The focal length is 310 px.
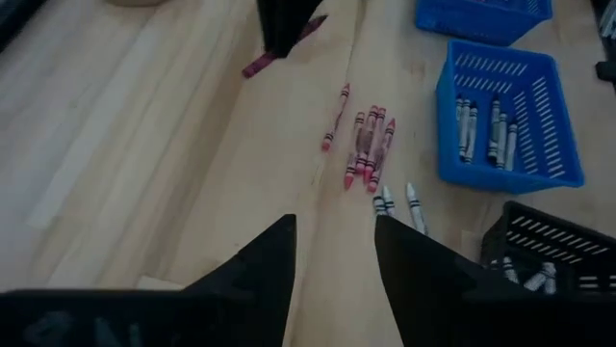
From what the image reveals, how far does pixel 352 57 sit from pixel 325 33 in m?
0.051

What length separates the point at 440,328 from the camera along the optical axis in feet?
0.213

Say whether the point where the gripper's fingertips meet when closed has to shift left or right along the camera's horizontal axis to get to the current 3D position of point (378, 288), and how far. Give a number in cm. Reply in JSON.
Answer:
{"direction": "right", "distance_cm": 5.0}

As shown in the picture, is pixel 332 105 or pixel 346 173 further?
pixel 332 105

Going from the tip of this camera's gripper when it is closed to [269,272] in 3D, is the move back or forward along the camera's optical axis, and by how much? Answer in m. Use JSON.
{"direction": "back", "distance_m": 0.044}

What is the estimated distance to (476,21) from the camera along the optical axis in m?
0.380

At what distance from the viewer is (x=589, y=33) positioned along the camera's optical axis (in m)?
0.432

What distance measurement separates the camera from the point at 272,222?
29.1 centimetres

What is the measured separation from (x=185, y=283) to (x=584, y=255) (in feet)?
1.126

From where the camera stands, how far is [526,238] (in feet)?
0.906

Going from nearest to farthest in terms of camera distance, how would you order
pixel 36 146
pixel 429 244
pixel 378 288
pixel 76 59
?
pixel 429 244 < pixel 378 288 < pixel 36 146 < pixel 76 59

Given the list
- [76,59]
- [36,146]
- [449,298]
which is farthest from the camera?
[76,59]

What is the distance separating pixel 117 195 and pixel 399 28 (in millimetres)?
387

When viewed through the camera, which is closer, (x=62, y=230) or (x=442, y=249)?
(x=442, y=249)

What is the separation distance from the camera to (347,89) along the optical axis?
14.16 inches

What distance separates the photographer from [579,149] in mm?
348

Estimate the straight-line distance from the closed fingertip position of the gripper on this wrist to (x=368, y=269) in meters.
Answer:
0.185

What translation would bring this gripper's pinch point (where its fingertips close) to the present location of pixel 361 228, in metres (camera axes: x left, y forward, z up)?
(-0.038, 0.184, -0.030)

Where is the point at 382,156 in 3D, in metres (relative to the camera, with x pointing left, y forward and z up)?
(-0.075, 0.324, 0.020)

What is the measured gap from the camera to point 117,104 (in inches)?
13.14

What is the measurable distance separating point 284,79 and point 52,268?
28.6cm

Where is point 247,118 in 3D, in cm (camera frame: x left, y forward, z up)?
(6.7, 33.7, 6.3)

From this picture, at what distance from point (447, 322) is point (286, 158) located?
0.266 m

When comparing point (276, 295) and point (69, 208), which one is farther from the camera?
point (69, 208)

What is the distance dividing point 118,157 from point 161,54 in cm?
13.9

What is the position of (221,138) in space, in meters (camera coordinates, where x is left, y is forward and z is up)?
(0.092, 0.324, 0.039)

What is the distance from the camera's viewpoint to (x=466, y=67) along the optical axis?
0.345m
